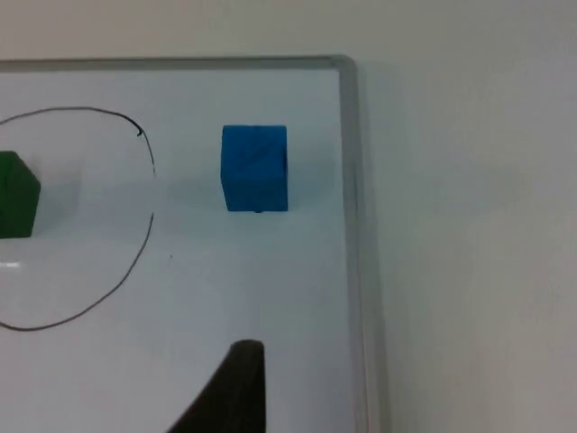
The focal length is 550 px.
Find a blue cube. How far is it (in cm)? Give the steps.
Position in the image: (257, 168)
Opposite edges: (254, 125), (254, 212)
Apparent size = 212 - 125 = 87 px
Actual size: about 6.8 cm
Distance from the camera = focal length * actual size / apparent size = 550 * 6.8 / 87 = 43.0 cm
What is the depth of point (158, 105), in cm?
49.6
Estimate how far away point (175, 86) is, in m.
0.507
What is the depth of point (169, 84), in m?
0.508
